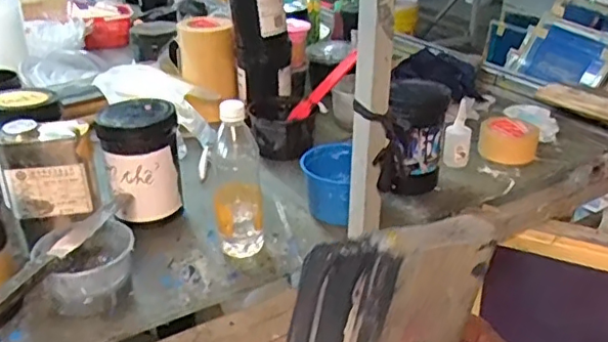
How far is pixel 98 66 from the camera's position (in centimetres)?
136.5

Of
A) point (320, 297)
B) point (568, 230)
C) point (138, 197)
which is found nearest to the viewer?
point (320, 297)

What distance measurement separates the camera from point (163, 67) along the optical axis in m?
1.216

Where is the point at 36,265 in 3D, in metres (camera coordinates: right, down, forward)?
(-0.290, 0.103, 0.655)

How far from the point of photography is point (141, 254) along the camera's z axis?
0.831 m

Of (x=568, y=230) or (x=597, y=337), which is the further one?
(x=568, y=230)

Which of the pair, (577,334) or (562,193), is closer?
(577,334)

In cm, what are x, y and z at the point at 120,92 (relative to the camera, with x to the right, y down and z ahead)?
(-34.8, -14.8, 114.2)

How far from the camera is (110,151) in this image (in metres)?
0.829

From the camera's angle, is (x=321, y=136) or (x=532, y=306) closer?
(x=532, y=306)

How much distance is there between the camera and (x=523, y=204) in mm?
1045

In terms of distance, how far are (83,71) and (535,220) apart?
983mm

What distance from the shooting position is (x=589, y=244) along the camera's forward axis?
3.428 feet

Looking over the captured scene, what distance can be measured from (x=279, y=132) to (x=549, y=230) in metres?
0.501

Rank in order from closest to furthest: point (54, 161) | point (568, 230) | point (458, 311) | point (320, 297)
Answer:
point (320, 297), point (458, 311), point (54, 161), point (568, 230)

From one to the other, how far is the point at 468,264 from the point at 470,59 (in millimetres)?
1114

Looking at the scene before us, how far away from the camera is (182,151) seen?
3.506 feet

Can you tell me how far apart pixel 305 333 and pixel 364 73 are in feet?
1.425

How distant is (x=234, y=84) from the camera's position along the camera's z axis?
1.193m

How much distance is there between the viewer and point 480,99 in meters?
1.301

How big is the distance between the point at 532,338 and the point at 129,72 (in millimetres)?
867

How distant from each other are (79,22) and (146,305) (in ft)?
3.353

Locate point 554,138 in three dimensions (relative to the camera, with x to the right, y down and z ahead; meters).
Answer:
(0.470, -0.060, 1.133)
